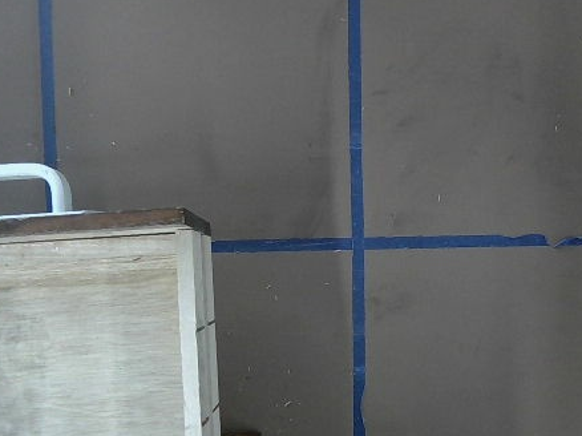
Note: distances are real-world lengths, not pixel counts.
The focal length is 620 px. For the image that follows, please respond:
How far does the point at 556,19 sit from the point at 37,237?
41.0 cm

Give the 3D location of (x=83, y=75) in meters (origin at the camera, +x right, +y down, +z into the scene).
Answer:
(-0.163, -0.112, 0.500)

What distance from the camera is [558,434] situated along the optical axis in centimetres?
49.1

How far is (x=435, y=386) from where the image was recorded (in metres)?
0.494

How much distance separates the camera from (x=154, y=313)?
15.12 inches

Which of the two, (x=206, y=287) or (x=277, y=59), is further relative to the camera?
(x=277, y=59)

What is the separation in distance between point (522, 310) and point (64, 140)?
392mm

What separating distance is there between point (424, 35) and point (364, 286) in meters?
0.204

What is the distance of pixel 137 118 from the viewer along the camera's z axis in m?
0.499

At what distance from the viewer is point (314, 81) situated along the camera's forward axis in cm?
49.3

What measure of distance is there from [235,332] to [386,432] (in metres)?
0.148

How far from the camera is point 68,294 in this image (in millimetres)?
389

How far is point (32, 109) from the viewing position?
19.78 inches

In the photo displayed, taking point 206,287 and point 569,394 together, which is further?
point 569,394

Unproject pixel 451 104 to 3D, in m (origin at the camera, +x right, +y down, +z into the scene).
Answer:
(0.127, -0.090, 0.489)

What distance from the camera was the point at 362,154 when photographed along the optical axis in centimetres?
49.3

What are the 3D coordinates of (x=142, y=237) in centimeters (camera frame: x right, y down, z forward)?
(-8.3, 1.1, 35.1)

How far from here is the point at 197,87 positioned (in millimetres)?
496

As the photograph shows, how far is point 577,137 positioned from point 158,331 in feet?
1.161

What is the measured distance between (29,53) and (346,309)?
32.0cm
